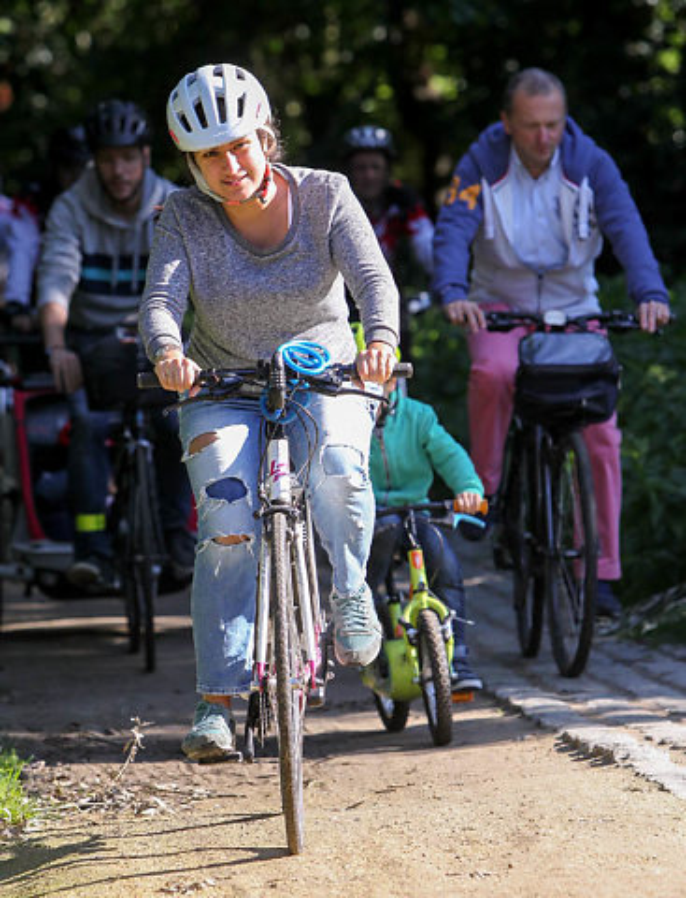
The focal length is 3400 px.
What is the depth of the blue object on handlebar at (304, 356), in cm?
939.1
